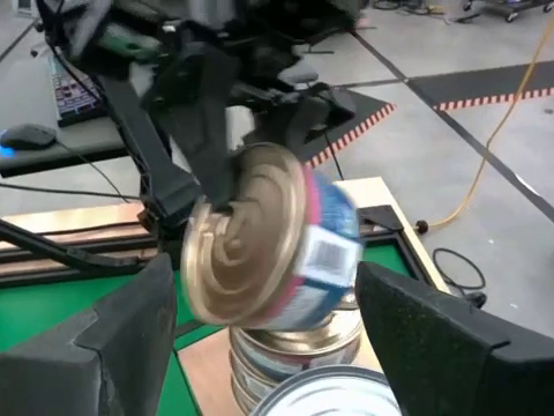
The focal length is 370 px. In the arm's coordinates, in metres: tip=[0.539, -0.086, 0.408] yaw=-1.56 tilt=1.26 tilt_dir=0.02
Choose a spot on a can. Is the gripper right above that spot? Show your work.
Can: pixel (272, 252)
Where the gripper would land: (269, 380)
Error right in the picture: about 0.004 m
Error up in the picture: about 0.038 m
Picture right, in the arm's axes = (cos(yaw), sin(yaw)) = (cos(-1.56), sin(-1.56)) = (0.011, -1.000)
Picture up, in the arm's axes = (-sin(yaw), cos(yaw)) = (1.000, 0.011)
Move = error right * picture right + error up * picture up = 0.004 * (0.011, -1.000) + 0.038 * (1.000, 0.011) = (0.038, -0.004) m
New position = tip + move = (0.539, -0.086) + (0.038, -0.004) = (0.577, -0.090) m
Distance to move = sqrt(0.038^2 + (-0.004)^2) = 0.038 m
Lined up (within 0.02 m)? 0.038 >= 0.02, so no
